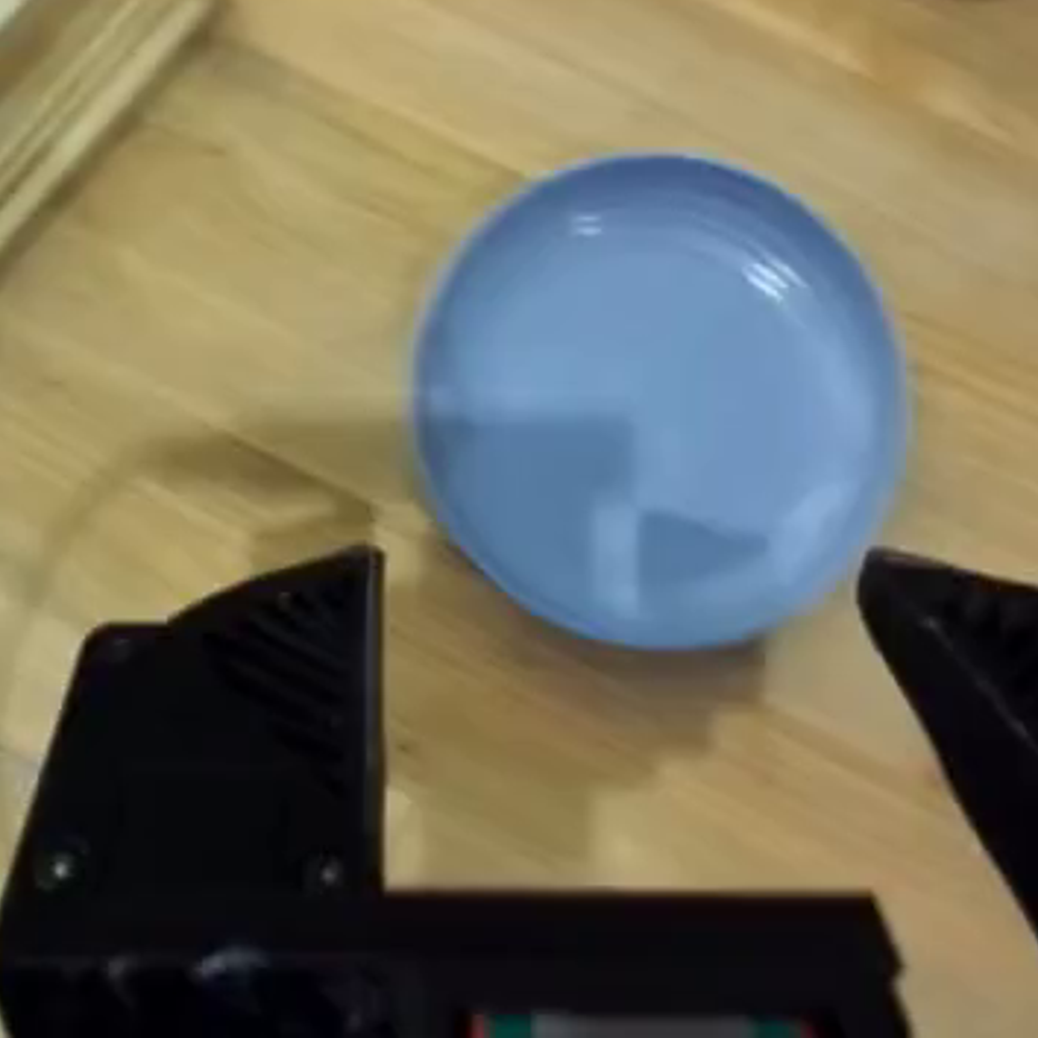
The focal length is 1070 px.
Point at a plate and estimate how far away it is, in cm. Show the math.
Pixel: (661, 397)
Endpoints: (411, 401), (904, 401)
Size in the image = 904 − 411 = 493 px
True size ≈ 18.0 cm
Distance from the camera = focal length × true size / size in the image = 1070 × 18.0 / 493 = 39.1 cm
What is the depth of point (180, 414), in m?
0.417
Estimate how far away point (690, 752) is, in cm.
40.2
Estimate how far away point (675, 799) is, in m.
0.401
